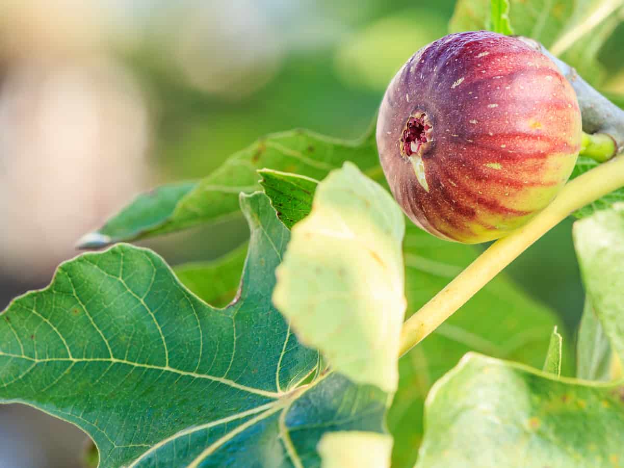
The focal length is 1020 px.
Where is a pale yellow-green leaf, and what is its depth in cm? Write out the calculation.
Pixel: (348, 277)
Edges: (342, 166), (353, 380)
Span in the image = sqrt((353 - 342)**2 + (380 - 166)**2) = 214 px
True span ~ 4.0 cm
Depth = focal length * true span / span in the image = 1020 * 4.0 / 214 = 19.1 cm
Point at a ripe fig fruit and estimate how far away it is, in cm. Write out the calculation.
Pixel: (477, 136)
Edges: (430, 231), (522, 42)
Span in the image = sqrt((522 - 430)**2 + (231 - 42)**2) = 210 px
True span ~ 4.7 cm
Depth = focal length * true span / span in the image = 1020 * 4.7 / 210 = 22.8 cm
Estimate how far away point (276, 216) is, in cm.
24.7
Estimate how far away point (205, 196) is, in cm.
31.7
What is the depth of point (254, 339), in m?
0.249
